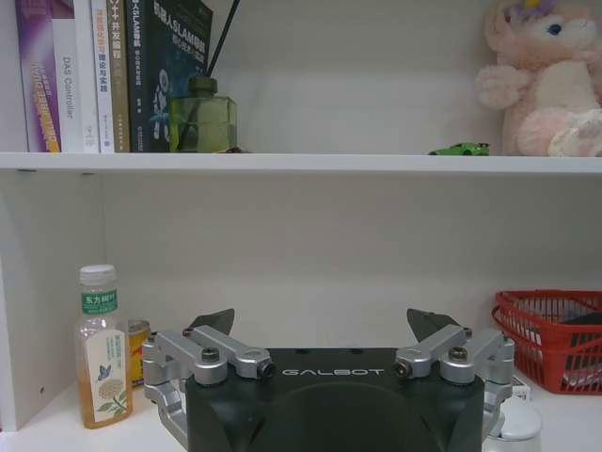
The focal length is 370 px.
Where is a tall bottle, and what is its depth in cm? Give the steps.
Pixel: (102, 347)
Endpoints: (97, 264), (106, 425)
Size in pixels = √((106 - 97)² + (425 - 264)²) = 161 px
True size ≈ 20.9 cm
Distance = focal length × true size / size in pixels = 370 × 20.9 / 161 = 48.0 cm
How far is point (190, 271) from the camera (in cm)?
68.7
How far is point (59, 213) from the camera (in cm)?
54.9
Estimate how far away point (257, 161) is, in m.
0.439
